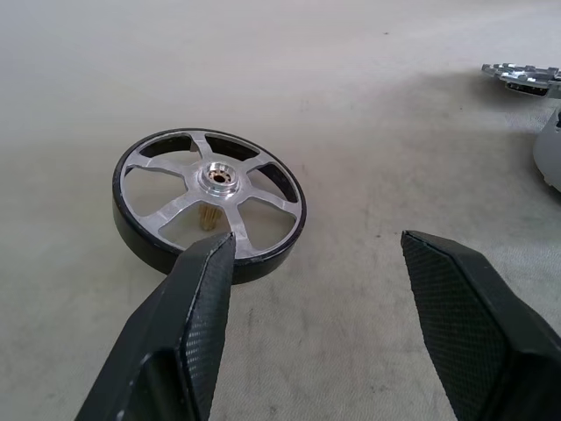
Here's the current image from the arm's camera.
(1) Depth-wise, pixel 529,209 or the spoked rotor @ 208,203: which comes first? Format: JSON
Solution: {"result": "spoked rotor @ 208,203"}
